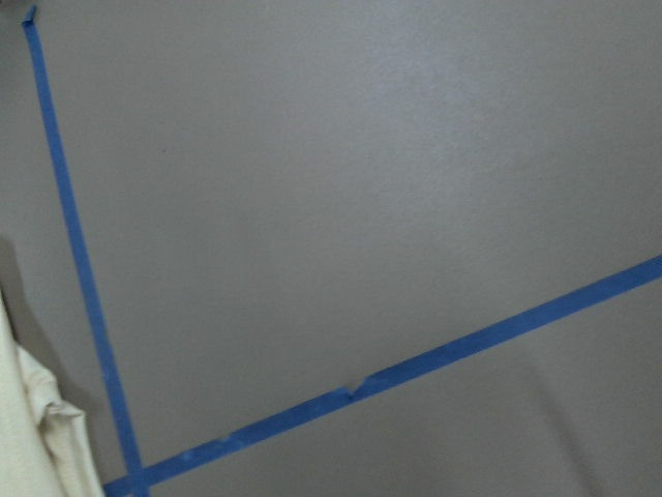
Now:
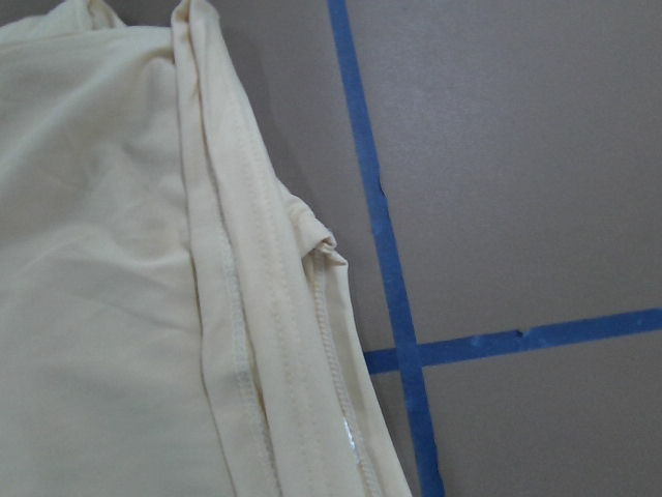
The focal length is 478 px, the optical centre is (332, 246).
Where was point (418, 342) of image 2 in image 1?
[143, 466]
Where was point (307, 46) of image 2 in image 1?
[44, 231]
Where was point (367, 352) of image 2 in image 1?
[106, 483]
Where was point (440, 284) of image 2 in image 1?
[155, 411]
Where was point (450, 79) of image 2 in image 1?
[151, 226]
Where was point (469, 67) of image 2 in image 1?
[165, 211]
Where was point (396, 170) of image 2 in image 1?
[116, 320]
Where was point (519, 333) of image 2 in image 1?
[220, 440]
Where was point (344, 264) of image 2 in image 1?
[80, 414]
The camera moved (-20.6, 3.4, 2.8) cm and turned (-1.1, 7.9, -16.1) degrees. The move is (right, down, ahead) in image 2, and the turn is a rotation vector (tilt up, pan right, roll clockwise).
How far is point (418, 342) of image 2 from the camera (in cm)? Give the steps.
In image 1: (143, 466)
Lens distortion: small
Corrected for the turn = (143, 466) rotated by (1.1, -7.9, 16.1) degrees = (7, 397)
Shift in x = 7 - 418 = -411 px
Pixels from centre = 7 - 332 = -325 px
Depth = (focal length · move right - pixels from centre · move ahead) / shift = (478 · (-20.6) - (-325) · 2.8) / (-411) = (-9846.8 - (-910)) / (-411) = -8936.8 / (-411) = 21.7 cm
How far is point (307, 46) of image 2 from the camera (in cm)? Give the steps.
In image 1: (44, 231)
Lens distortion: small
Corrected for the turn = (44, 231) rotated by (1.1, -7.9, 16.1) degrees = (-36, 123)
Shift in x = -36 - 307 = -343 px
Pixels from centre = -36 - 332 = -368 px
Depth = (focal length · move right - pixels from centre · move ahead) / shift = (478 · (-20.6) - (-368) · 2.8) / (-343) = (-9846.8 - (-1030.4)) / (-343) = -8816.4 / (-343) = 25.7 cm
